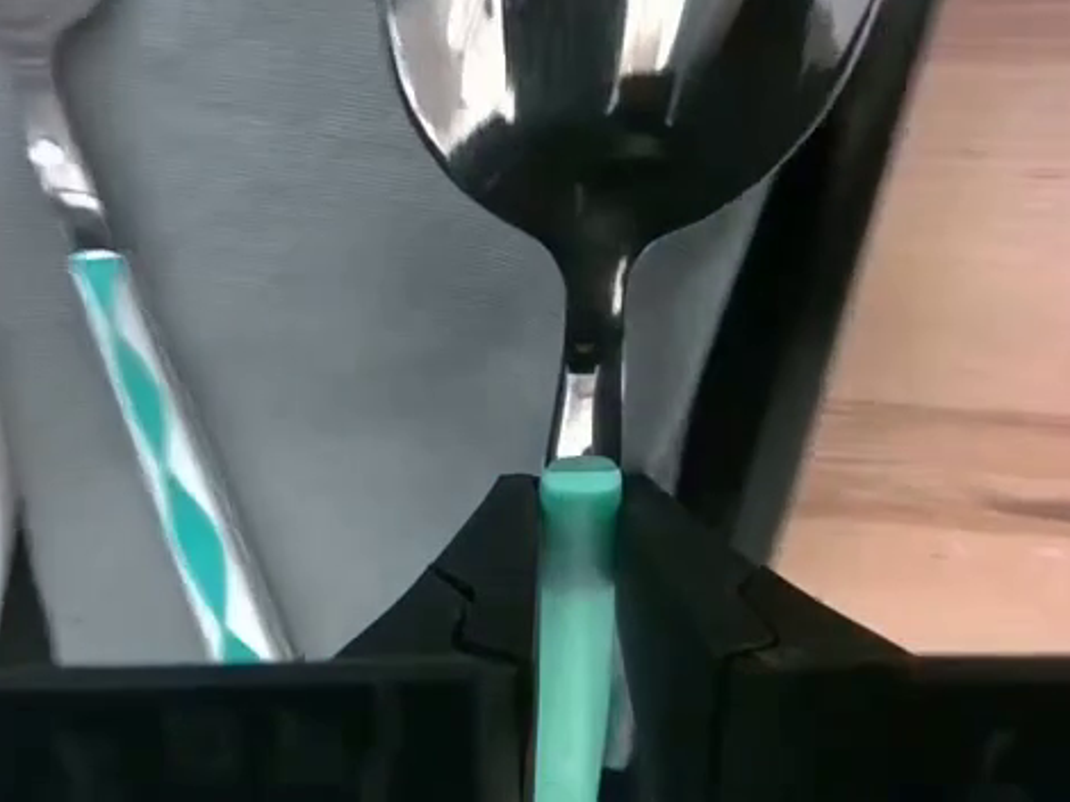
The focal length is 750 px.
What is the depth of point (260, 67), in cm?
10.4
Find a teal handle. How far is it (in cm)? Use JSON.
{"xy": [228, 600], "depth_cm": 14.5}
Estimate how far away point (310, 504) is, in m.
0.142
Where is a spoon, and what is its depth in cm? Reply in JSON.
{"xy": [35, 23], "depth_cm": 10.2}
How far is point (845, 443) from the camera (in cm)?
13.0
